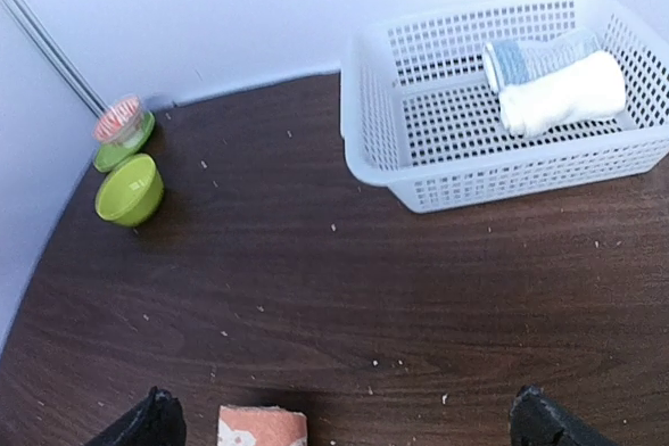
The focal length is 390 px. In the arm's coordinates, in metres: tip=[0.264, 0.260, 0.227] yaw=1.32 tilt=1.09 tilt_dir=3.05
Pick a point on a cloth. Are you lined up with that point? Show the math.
Cloth: at (511, 62)
Going straight down, the gripper lands at: (428, 442)
Offset right in the picture: about 0.155 m
Offset up in the picture: about 0.353 m
Picture right, in the arm's axes = (cos(yaw), sin(yaw)) = (cos(1.32), sin(1.32)) = (0.248, 0.969)
Picture up, in the arm's axes = (-sin(yaw), cos(yaw)) = (-0.969, 0.248)
Move = offset right * picture right + offset up * picture up = 0.155 * (0.248, 0.969) + 0.353 * (-0.969, 0.248) = (-0.304, 0.238) m
New position = tip + move = (0.264, 0.260) + (-0.304, 0.238) = (-0.040, 0.498) m
Length of the move = sqrt((-0.304)^2 + 0.238^2) = 0.386 m
Lined up (within 0.02 m)? 0.386 >= 0.02, so no
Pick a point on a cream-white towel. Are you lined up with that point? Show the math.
Cream-white towel: at (587, 90)
Going straight down, the gripper lands at: (428, 442)
Offset right in the picture: about 0.216 m
Offset up in the picture: about 0.277 m
Picture right, in the arm's axes = (cos(yaw), sin(yaw)) = (cos(1.32), sin(1.32)) = (0.248, 0.969)
Picture up, in the arm's axes = (-sin(yaw), cos(yaw)) = (-0.969, 0.248)
Move = offset right * picture right + offset up * picture up = 0.216 * (0.248, 0.969) + 0.277 * (-0.969, 0.248) = (-0.215, 0.278) m
New position = tip + move = (0.264, 0.260) + (-0.215, 0.278) = (0.049, 0.538) m
Length of the move = sqrt((-0.215)^2 + 0.278^2) = 0.351 m
Lined up (within 0.02 m)? 0.351 >= 0.02, so no
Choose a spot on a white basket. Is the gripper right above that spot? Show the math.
White basket: at (426, 135)
Going straight down, the gripper lands at: (428, 442)
Offset right in the picture: about 0.038 m
Offset up in the picture: about 0.315 m
Picture right, in the arm's axes = (cos(yaw), sin(yaw)) = (cos(1.32), sin(1.32)) = (0.248, 0.969)
Picture up, in the arm's axes = (-sin(yaw), cos(yaw)) = (-0.969, 0.248)
Move = offset right * picture right + offset up * picture up = 0.038 * (0.248, 0.969) + 0.315 * (-0.969, 0.248) = (-0.296, 0.115) m
New position = tip + move = (0.264, 0.260) + (-0.296, 0.115) = (-0.032, 0.375) m
Length of the move = sqrt((-0.296)^2 + 0.115^2) = 0.318 m
Lined up (within 0.02 m)? 0.318 >= 0.02, so no
